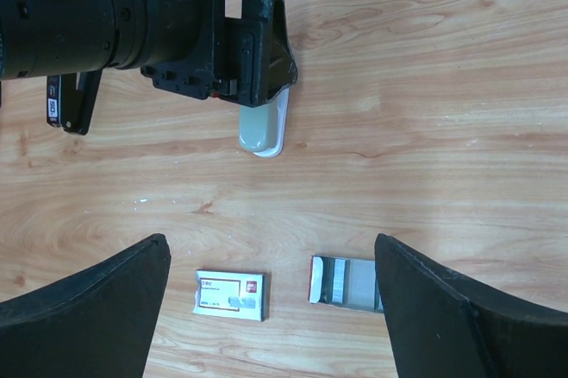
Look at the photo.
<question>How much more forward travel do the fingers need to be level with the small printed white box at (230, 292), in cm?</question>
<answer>6.4 cm</answer>
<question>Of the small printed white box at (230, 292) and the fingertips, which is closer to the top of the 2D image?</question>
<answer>the fingertips</answer>
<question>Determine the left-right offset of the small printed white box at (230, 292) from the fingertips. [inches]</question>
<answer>left 1.2 in</answer>
